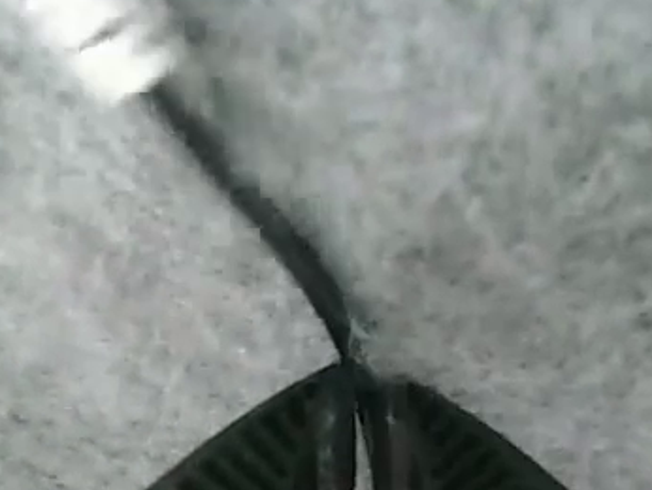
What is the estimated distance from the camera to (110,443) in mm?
141

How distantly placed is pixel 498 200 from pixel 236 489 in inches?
1.80

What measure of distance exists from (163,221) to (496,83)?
0.157 feet

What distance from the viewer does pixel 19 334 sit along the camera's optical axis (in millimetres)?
132

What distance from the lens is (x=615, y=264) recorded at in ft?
0.335

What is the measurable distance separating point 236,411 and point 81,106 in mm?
50

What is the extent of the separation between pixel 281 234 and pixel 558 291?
3.6cm

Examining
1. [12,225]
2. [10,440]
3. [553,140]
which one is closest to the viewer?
[553,140]

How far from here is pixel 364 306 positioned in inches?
4.51

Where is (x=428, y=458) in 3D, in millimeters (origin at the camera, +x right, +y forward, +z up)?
(13, 106, -27)

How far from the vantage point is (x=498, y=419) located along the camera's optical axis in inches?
4.74

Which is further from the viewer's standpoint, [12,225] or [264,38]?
[12,225]

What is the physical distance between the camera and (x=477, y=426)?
0.365ft

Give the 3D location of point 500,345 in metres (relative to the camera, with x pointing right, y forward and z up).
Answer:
(0.024, 0.113, -0.014)

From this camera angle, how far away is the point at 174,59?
0.102 m

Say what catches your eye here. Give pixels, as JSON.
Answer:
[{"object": "thin black cord", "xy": [251, 210]}]

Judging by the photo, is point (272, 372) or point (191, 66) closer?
point (191, 66)

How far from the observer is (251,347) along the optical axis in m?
0.123
